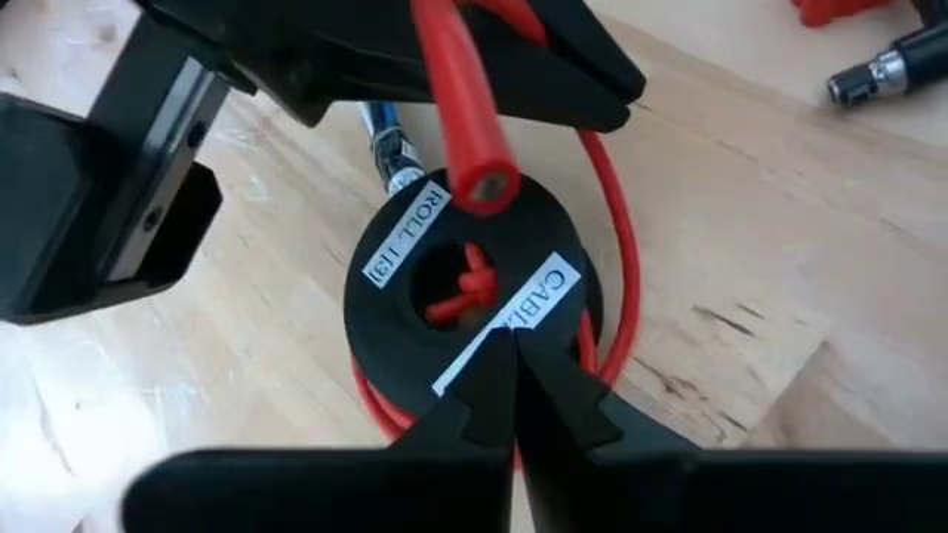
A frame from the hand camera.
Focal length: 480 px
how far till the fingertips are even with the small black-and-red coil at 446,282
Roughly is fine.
Approximately 0.03m

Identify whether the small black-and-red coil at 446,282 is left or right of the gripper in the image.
Left

